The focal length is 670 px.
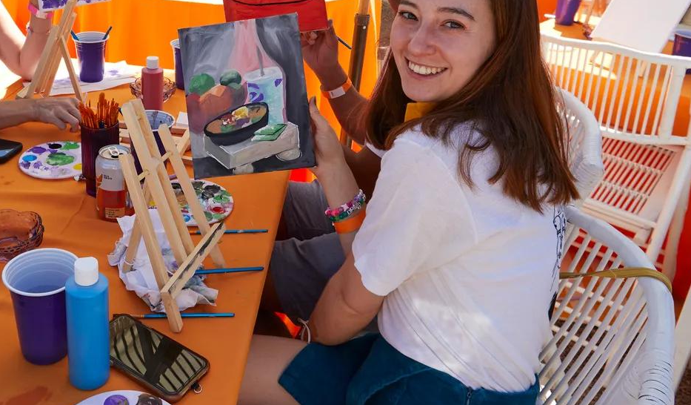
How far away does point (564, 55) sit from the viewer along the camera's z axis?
3493 mm

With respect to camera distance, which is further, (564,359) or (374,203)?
(564,359)

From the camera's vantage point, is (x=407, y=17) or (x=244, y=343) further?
(x=407, y=17)

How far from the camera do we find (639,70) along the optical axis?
10.6 feet

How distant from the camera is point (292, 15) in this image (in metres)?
1.68

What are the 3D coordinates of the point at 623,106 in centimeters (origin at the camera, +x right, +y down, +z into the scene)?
(122, -46, 336)

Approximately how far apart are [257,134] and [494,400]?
2.56 ft

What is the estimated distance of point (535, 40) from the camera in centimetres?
168

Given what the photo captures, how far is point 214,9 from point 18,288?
2.66m

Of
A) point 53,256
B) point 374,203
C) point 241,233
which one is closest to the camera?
point 53,256

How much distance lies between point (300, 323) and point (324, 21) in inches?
41.1

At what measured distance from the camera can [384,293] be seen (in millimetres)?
1511

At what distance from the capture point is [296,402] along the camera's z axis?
5.49 ft

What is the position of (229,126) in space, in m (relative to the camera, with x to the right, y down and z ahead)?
(-0.29, -0.19, 1.65)

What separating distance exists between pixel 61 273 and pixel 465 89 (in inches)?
40.0

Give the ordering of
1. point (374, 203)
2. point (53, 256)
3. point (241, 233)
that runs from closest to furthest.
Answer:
point (53, 256)
point (374, 203)
point (241, 233)

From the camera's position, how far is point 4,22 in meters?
2.68

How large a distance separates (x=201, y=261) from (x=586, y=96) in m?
2.47

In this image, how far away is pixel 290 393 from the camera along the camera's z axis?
167 cm

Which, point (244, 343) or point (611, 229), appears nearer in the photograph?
point (244, 343)

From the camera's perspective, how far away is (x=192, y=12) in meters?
3.55

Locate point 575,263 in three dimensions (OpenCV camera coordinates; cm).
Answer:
(60, 15, 208)

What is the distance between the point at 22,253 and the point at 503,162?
1078 millimetres
